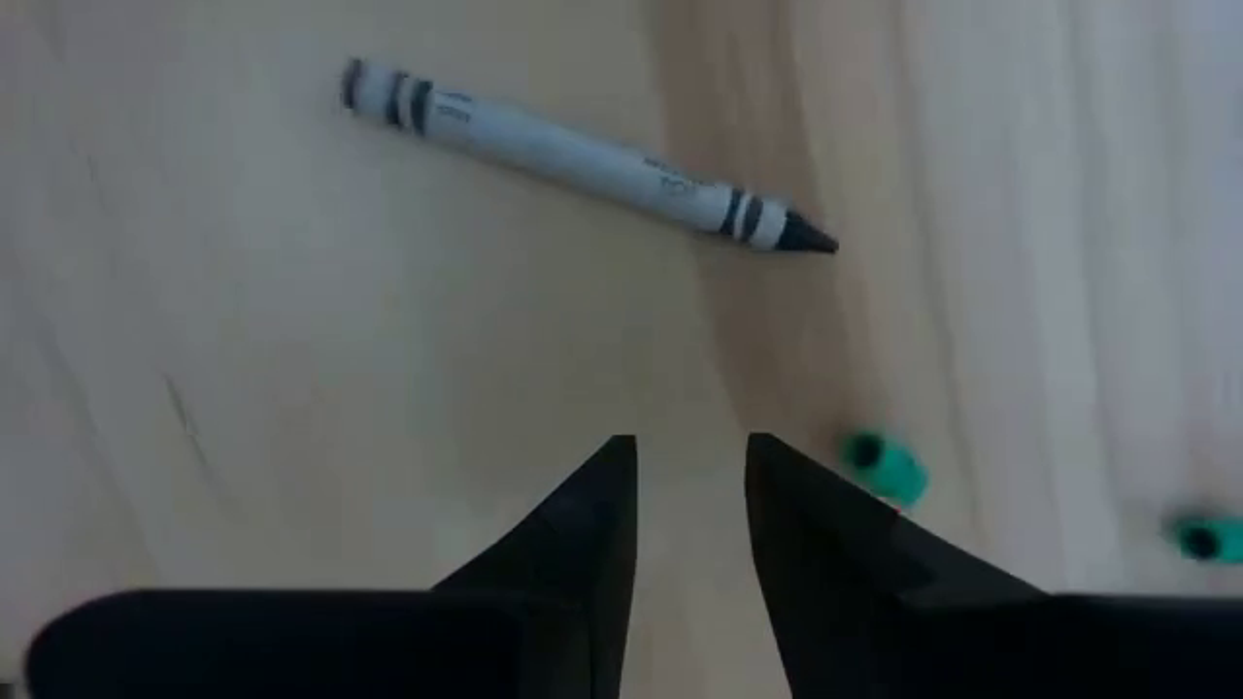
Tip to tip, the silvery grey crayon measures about 9.5 centimeters.
